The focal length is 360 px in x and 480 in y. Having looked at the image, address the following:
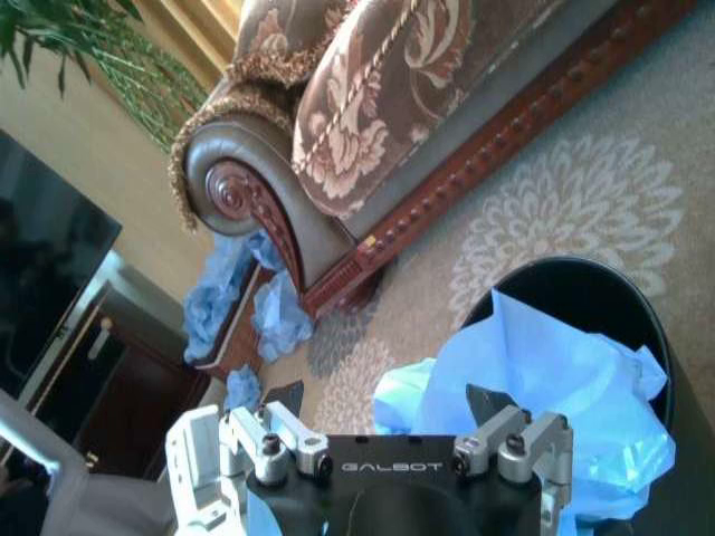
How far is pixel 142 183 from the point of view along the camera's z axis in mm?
2387

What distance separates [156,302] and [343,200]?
1.943 metres

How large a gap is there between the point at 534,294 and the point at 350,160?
1.504 ft

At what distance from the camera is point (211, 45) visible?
7.862 feet

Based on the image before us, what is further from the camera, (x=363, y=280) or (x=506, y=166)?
(x=363, y=280)

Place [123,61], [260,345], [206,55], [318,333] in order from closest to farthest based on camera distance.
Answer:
[318,333] < [260,345] < [123,61] < [206,55]

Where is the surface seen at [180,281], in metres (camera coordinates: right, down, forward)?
(-1.200, 0.033, 2.405)

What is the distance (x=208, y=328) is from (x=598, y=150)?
4.649ft

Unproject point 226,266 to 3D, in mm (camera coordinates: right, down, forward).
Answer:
(-568, -29, 1528)

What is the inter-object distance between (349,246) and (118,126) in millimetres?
2174

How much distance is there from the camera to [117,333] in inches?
74.60

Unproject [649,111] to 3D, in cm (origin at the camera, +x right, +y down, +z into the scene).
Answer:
(55.0, -23.5, 68.6)

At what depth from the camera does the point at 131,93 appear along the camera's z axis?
6.093 ft

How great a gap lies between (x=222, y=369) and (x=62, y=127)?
1638 mm

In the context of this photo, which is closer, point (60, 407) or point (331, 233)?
point (331, 233)

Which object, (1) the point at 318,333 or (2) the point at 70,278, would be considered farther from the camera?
(2) the point at 70,278

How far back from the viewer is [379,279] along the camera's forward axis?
1155 mm

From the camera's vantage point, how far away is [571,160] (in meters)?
0.781

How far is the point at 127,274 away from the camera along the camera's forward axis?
219.8 centimetres

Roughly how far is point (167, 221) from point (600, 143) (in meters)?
2.485

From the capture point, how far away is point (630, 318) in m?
0.342

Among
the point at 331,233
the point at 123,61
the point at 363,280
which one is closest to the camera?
the point at 331,233

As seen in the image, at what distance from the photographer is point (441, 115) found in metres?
0.698
